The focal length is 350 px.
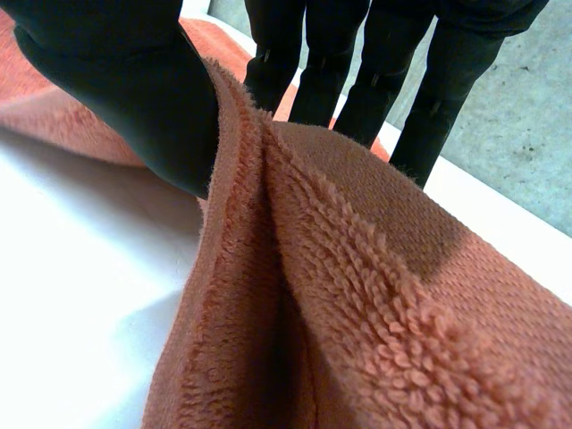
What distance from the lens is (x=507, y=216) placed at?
1.633 feet

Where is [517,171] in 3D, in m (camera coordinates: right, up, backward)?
(0.365, 0.063, -0.544)

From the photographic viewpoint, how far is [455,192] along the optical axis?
507 millimetres

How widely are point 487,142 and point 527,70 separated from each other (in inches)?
4.45

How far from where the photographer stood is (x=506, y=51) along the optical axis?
522 millimetres

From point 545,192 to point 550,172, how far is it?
1.23 inches

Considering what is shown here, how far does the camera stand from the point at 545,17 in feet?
1.596

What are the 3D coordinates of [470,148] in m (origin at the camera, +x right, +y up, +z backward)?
(0.310, 0.104, -0.579)

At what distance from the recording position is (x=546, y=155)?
0.516m

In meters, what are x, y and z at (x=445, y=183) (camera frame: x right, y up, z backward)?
(0.240, 0.041, -0.518)

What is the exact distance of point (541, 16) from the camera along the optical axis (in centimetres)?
49.0

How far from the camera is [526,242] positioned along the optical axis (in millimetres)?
456

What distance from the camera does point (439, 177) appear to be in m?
0.530

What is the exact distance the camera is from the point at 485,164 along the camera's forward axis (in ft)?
1.867

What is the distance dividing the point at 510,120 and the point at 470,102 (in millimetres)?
66
